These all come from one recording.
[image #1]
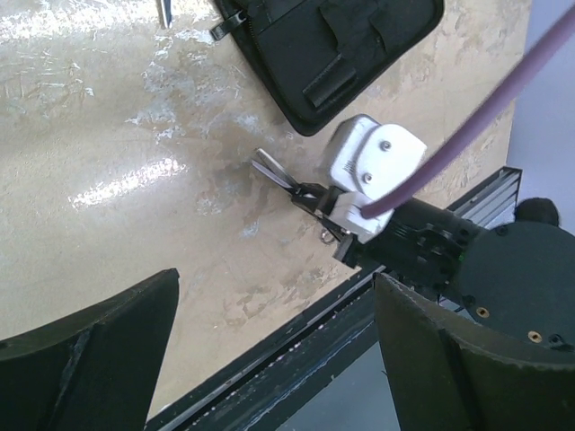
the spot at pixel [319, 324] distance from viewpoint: 0.459 metres
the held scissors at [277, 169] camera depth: 0.328 metres
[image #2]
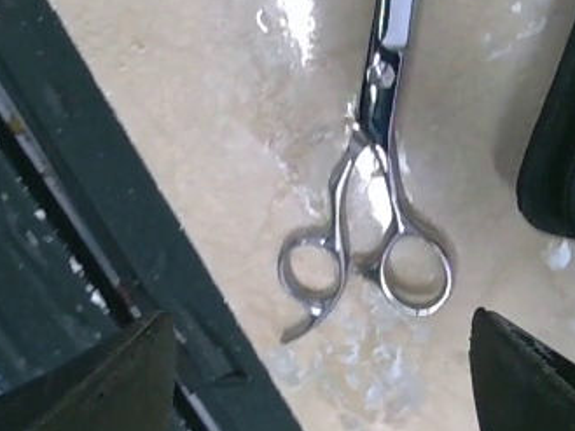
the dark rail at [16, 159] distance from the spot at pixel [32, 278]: 0.043 metres
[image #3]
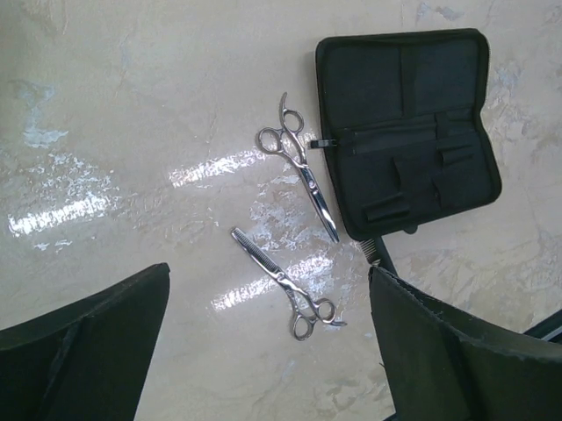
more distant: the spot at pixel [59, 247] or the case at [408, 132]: the case at [408, 132]
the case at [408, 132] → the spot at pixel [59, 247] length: 0.376 metres
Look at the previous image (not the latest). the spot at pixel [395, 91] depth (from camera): 0.192 metres
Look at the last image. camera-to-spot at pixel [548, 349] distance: 0.062 metres
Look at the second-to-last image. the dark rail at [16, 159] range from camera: 0.230 metres
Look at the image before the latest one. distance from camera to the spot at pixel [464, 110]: 0.194 metres
